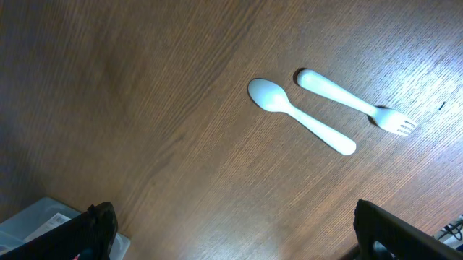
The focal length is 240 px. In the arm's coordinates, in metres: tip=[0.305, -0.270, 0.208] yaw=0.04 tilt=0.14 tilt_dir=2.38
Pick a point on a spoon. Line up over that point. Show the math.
Spoon: pixel (268, 94)
Spot straight below the gripper: (247, 102)
Error right in the image ≈ 0.026 m
Error up in the image ≈ 0.013 m
Image right, in the arm's axes = (cos(yaw), sin(yaw)) = (cos(0.04), sin(0.04)) = (0.999, 0.040)
Image up, in the arm's axes = (-sin(yaw), cos(yaw)) = (-0.040, 0.999)
Move = error right · image right + error up · image up = 0.026 · (0.999, 0.040) + 0.013 · (-0.040, 0.999) = (0.025, 0.014) m
Goal = tip + move = (0.305, -0.270) + (0.025, 0.014) = (0.330, -0.256) m
Distance to move = √(0.025² + 0.014²) = 0.029 m
Lined up before moving (within 0.02 m)? 0.029 ≥ 0.02, so no
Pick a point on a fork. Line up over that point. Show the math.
Fork: pixel (391, 120)
Spot straight below the gripper: (247, 102)
Error right in the image ≈ 0.174 m
Error up in the image ≈ -0.014 m
Image right, in the arm's axes = (cos(yaw), sin(yaw)) = (cos(0.04), sin(0.04)) = (0.999, 0.040)
Image up, in the arm's axes = (-sin(yaw), cos(yaw)) = (-0.040, 0.999)
Move = error right · image right + error up · image up = 0.174 · (0.999, 0.040) + (-0.014) · (-0.040, 0.999) = (0.174, -0.007) m
Goal = tip + move = (0.305, -0.270) + (0.174, -0.007) = (0.479, -0.277) m
Distance to move = √(0.174² + (-0.007)²) = 0.174 m
Lined up before moving (within 0.02 m)? 0.174 ≥ 0.02, so no
